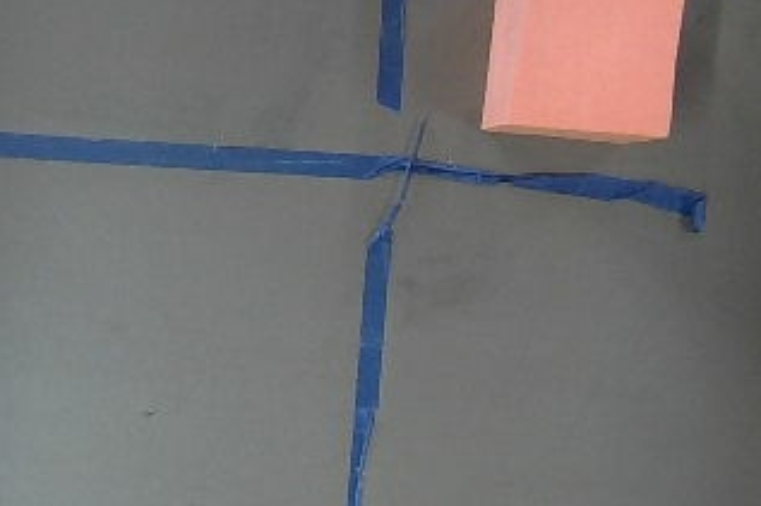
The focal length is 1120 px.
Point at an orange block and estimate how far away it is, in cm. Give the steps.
Position in the image: (586, 20)
Edges: (492, 33), (676, 53)
Apparent size = √((676 - 492)² + (53 - 33)²) = 185 px
True size ≈ 6.9 cm
Distance = focal length · true size / apparent size = 1120 · 6.9 / 185 = 41.8 cm
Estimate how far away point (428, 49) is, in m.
0.446
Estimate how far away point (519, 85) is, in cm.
39.3
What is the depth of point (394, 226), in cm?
45.9
